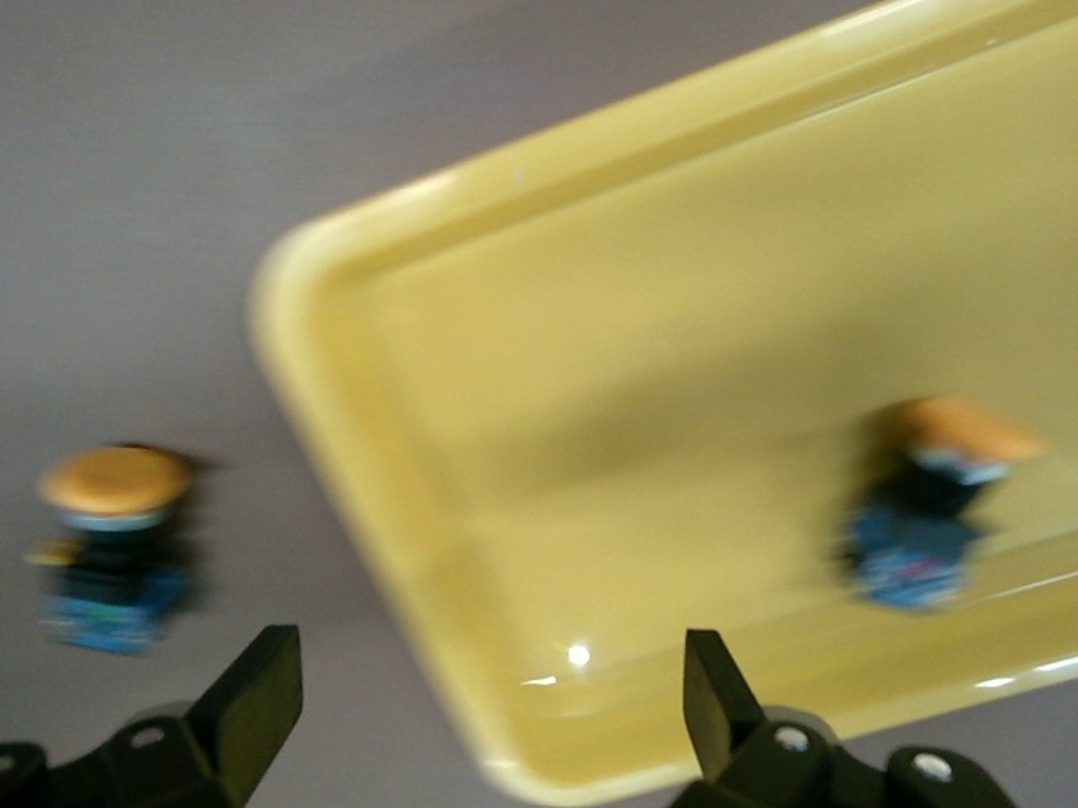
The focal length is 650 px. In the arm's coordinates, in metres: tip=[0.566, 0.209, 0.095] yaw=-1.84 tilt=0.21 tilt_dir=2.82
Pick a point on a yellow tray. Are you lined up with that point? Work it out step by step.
Yellow tray: at (581, 369)
Where the gripper would land: (515, 473)
Offset right in the picture ≈ 0.027 m
Offset up in the picture ≈ 0.043 m
Picture right, in the arm's axes = (cos(yaw), sin(yaw)) = (cos(-1.84), sin(-1.84)) = (-0.266, -0.964)
Picture up, in the arm's axes = (-sin(yaw), cos(yaw)) = (0.964, -0.266)
Move = offset right × picture right + offset up × picture up = 0.027 × (-0.266, -0.964) + 0.043 × (0.964, -0.266) = (0.034, -0.037) m
Target = tip + move = (0.566, 0.209) + (0.034, -0.037) = (0.600, 0.172) m
Length of the move = √(0.034² + (-0.037)²) = 0.050 m
Lined up (within 0.02 m)? 0.050 ≥ 0.02, so no
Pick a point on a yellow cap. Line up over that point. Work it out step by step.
Yellow cap: at (118, 480)
Where the gripper would land: (515, 473)
Offset right in the picture ≈ -0.145 m
Offset up in the picture ≈ 0.010 m
Picture right, in the arm's axes = (cos(yaw), sin(yaw)) = (cos(-1.84), sin(-1.84)) = (-0.266, -0.964)
Picture up, in the arm's axes = (-sin(yaw), cos(yaw)) = (0.964, -0.266)
Move = offset right × picture right + offset up × picture up = -0.145 × (-0.266, -0.964) + 0.010 × (0.964, -0.266) = (0.048, 0.137) m
Target = tip + move = (0.566, 0.209) + (0.048, 0.137) = (0.614, 0.346) m
Length of the move = √(0.048² + 0.137²) = 0.145 m
Already lined up (within 0.02 m)? 0.145 ≥ 0.02, so no
